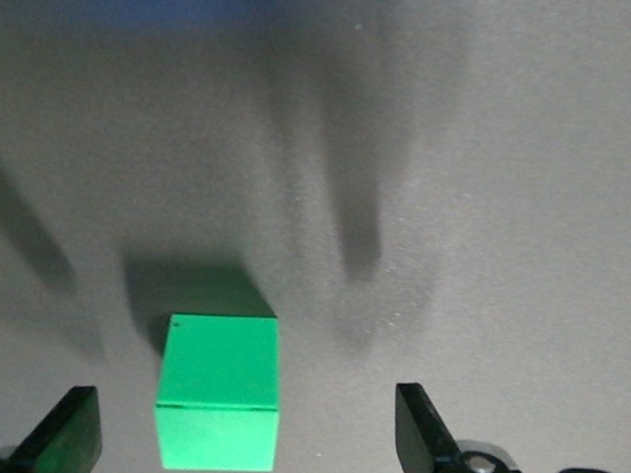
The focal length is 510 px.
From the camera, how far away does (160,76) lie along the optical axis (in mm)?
109

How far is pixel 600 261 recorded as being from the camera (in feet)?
0.510

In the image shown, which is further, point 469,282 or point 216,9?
point 469,282

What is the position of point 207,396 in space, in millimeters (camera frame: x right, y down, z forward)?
(-31, 45, 142)

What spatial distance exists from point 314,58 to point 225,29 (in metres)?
0.020

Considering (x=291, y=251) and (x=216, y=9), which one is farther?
(x=291, y=251)

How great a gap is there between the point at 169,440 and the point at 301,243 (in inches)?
2.79

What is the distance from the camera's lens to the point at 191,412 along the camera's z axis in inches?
5.54

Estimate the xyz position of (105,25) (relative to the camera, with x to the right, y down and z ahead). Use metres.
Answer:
(-0.044, -0.044, 0.101)

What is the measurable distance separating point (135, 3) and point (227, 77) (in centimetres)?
2.4

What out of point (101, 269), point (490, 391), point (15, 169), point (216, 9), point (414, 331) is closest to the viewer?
point (216, 9)

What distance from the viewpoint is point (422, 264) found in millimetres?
152

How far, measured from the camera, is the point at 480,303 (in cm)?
16.5

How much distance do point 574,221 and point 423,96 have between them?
2.41 inches

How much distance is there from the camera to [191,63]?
0.108 meters

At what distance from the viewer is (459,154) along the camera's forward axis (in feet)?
0.419

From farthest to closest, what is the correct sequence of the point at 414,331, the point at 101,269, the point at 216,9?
the point at 414,331 → the point at 101,269 → the point at 216,9

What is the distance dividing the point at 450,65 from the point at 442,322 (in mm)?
88

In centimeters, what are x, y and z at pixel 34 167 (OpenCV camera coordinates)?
(-7.0, -1.7, 12.2)

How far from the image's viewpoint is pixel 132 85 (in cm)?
11.0

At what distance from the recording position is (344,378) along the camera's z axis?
0.615 ft

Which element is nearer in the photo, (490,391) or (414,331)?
(414,331)

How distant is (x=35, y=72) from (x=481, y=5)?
0.096m
